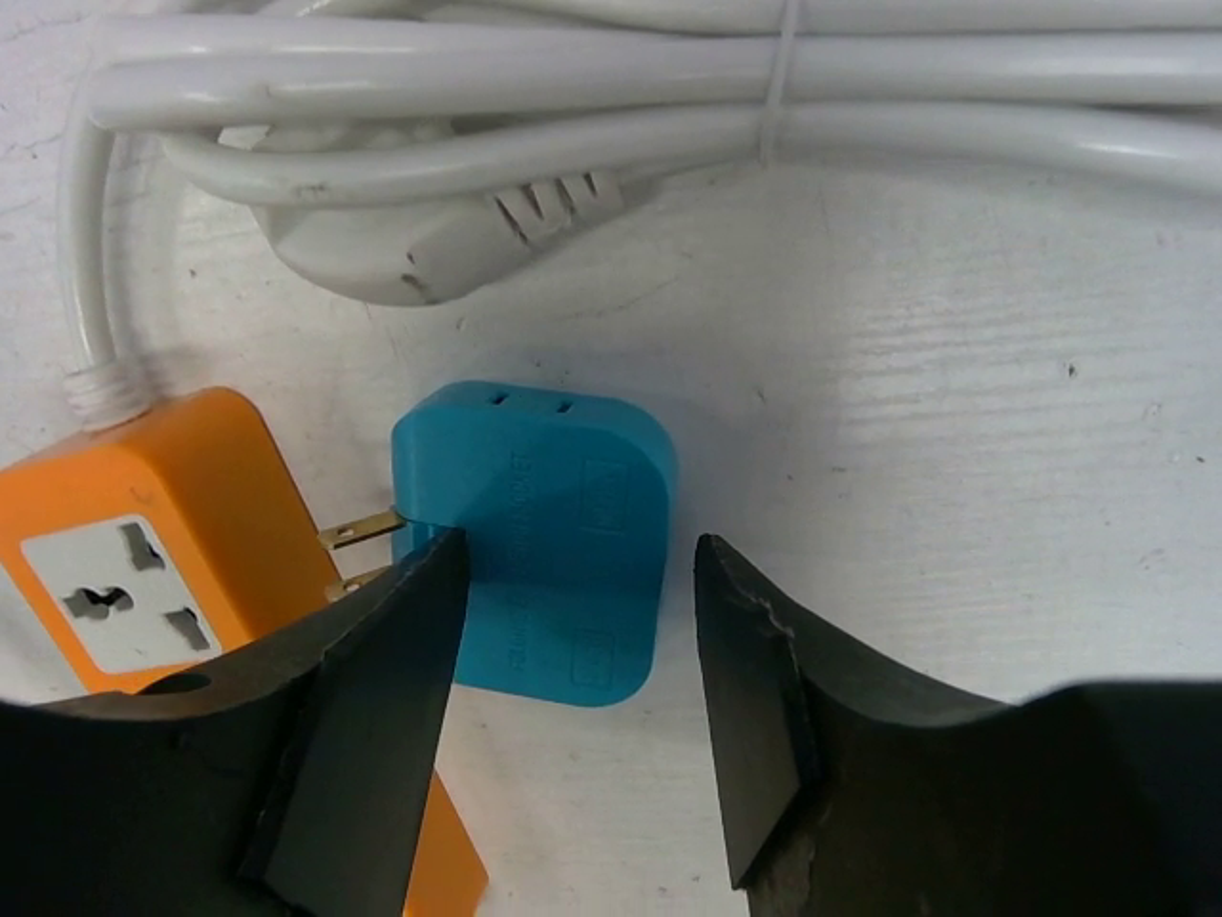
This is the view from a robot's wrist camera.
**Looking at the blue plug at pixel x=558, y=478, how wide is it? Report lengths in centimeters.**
5.2 cm wide.

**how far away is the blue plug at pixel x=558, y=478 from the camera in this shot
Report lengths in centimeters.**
The blue plug at pixel x=558, y=478 sits about 13.8 cm away.

